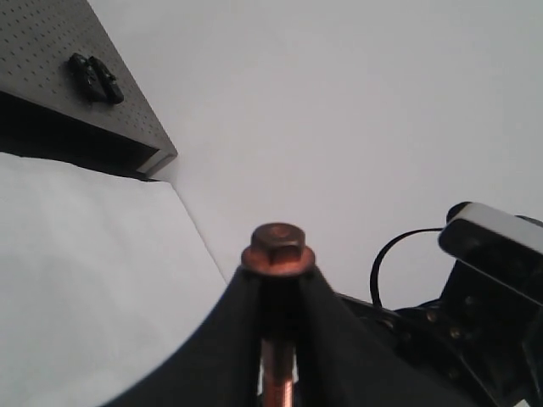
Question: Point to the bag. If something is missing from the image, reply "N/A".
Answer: N/A

Question: Which one is less deep in the scene, the spot at 226,58 or the spot at 100,317?
Answer: The spot at 100,317

Question: I want to know how far the copper bolt located at 277,244 is from the camera. Give it in centimetres. If something is missing from the image, reply "N/A".
Answer: 10.4 centimetres

Question: how far away is the spot at 97,377 from the camera in this shot
Give it in centimetres.
Answer: 43.7 centimetres

